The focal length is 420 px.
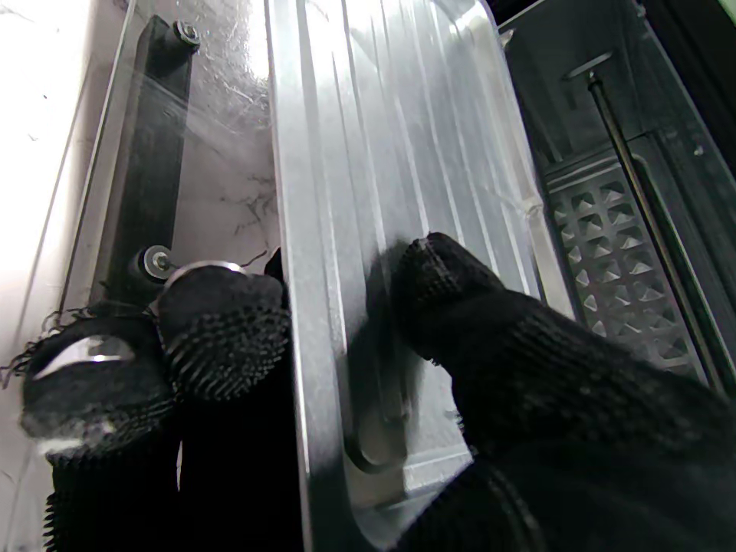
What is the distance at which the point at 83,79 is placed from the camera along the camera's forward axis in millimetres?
150

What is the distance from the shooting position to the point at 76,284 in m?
0.127

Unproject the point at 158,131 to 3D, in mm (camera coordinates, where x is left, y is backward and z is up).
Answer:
(74, -142, 51)

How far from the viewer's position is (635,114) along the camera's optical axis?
0.308 m

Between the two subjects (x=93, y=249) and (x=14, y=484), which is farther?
(x=93, y=249)

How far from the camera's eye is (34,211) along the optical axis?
12.3cm

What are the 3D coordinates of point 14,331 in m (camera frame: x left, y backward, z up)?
(0.100, -0.109, -0.016)

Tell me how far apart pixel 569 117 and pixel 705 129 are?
6.20 inches

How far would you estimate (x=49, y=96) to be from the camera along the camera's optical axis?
0.137 meters

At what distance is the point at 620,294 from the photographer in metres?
0.323

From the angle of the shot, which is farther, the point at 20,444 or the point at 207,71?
the point at 207,71

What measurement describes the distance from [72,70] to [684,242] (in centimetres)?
35.5

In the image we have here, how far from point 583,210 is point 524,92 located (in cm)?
11.8

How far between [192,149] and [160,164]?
0.164ft

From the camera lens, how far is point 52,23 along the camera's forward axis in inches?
5.74

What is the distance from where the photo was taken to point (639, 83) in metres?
0.269

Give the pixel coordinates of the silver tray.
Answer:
[387,154]

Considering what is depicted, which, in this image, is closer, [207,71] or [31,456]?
[31,456]
